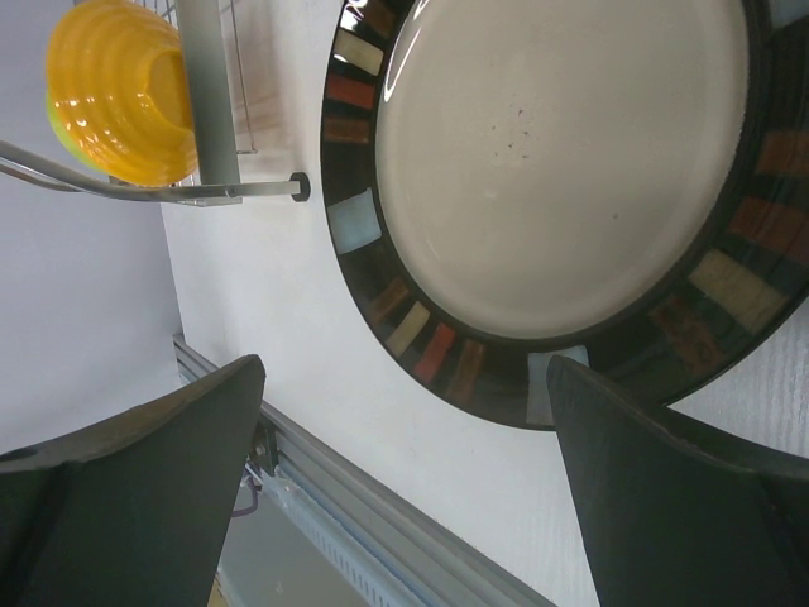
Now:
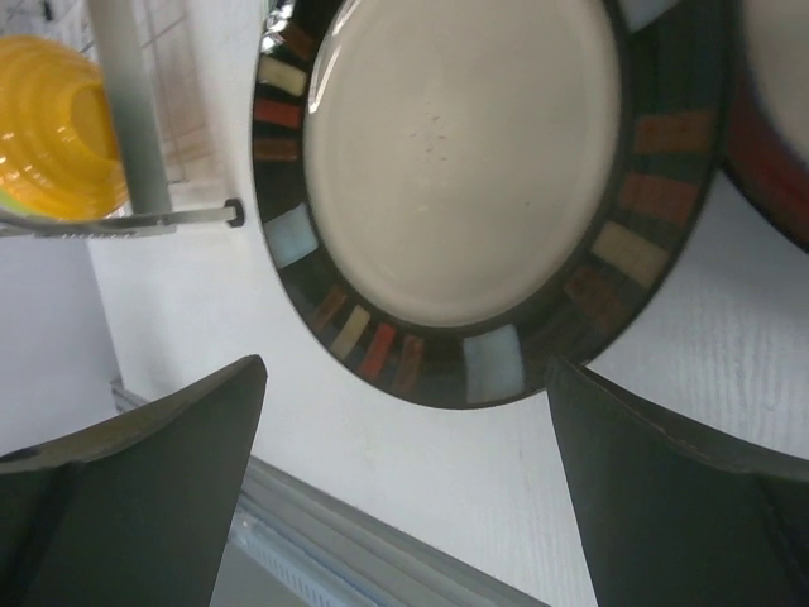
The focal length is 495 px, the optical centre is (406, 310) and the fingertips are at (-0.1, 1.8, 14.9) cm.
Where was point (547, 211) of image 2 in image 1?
[638, 226]
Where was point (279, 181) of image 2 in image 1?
[347, 164]
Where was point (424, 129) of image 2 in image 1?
[505, 122]
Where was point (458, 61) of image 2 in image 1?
[553, 49]
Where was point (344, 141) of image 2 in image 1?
[418, 127]
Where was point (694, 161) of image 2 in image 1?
out of view
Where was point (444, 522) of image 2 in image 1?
[483, 524]
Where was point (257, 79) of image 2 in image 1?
[333, 53]
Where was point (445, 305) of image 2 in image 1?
[511, 313]
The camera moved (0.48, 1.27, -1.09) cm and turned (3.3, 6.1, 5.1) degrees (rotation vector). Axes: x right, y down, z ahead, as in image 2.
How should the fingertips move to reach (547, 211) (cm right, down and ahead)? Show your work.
Same point in image 1: (638, 226)
Lens distortion: small
Without the rotation = (638, 226) rotated by (-3.3, -6.1, -5.1) degrees = (568, 241)
Parallax in y = 241 − 211 = 30 px
Pixels from centre = 241 − 310 = -69 px
Depth = (focal length × move down − pixels from centre × move ahead) / parallax = (495 × 1.27 − (-69) × (-1.09)) / 30 = (628.65 − 75.21) / 30 = 553.44 / 30 = 18.4 cm
Right of the camera = (x − centre x) × depth / focal length = (547 − 406) × 18.4 / 495 = 5.2 cm
Down from the camera = (y − centre y) × depth / focal length = (211 − 310) × 18.4 / 495 = -3.7 cm
Offset = (right, down, depth) − fingertips = (5.2, -3.7, 18.4) − (-0.1, 1.8, 14.9) = (5.3, -5.5, 3.5) cm
Between the fingers? no
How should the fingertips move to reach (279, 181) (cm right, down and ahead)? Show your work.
Same point in image 1: (347, 164)
Lens distortion: small
Without the rotation = (347, 164) rotated by (-3.3, -6.1, -5.1) degrees = (282, 200)
Parallax in y = 200 − 181 = 19 px
Pixels from centre = 200 − 310 = -110 px
Depth = (focal length × move down − pixels from centre × move ahead) / parallax = (495 × 1.27 − (-110) × (-1.09)) / 19 = (628.65 − 119.9) / 19 = 508.75 / 19 = 26.8 cm
Right of the camera = (x − centre x) × depth / focal length = (279 − 406) × 26.8 / 495 = -6.9 cm
Down from the camera = (y − centre y) × depth / focal length = (181 − 310) × 26.8 / 495 = -7.0 cm
Offset = (right, down, depth) − fingertips = (-6.9, -7.0, 26.8) − (-0.1, 1.8, 14.9) = (-6.8, -8.8, 11.9) cm
Between the fingers? no
